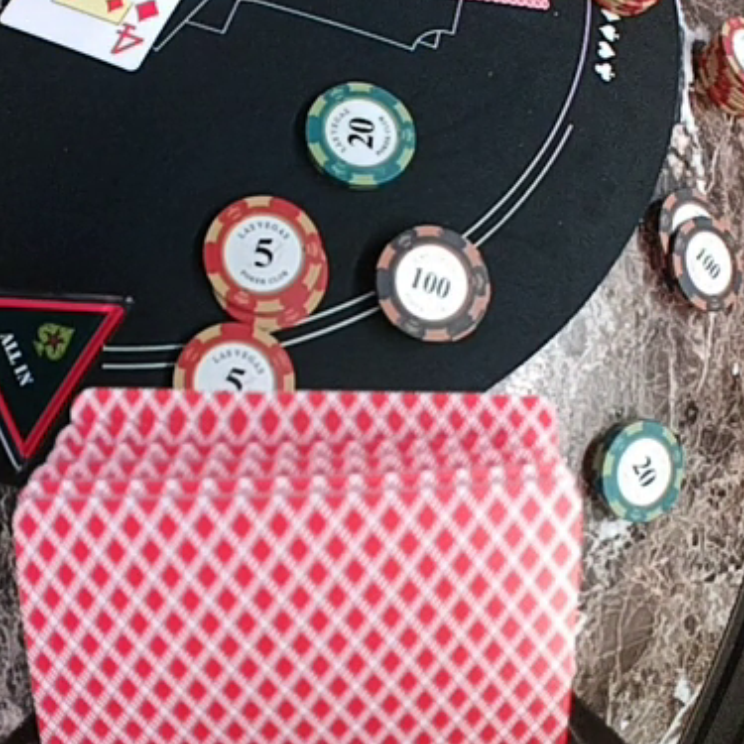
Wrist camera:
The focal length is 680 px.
Input: Can I get the width of the green chip at (360, 131)? Answer in cm. Format: JSON
Output: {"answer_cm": 3.9}
Input: What is the distance between the camera and the green chip at (360, 131)? Answer in cm. Format: JSON
Output: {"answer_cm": 23.1}
Input: camera to the card at (74, 2) distance pls
Answer in cm. Format: JSON
Output: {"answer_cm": 22.9}
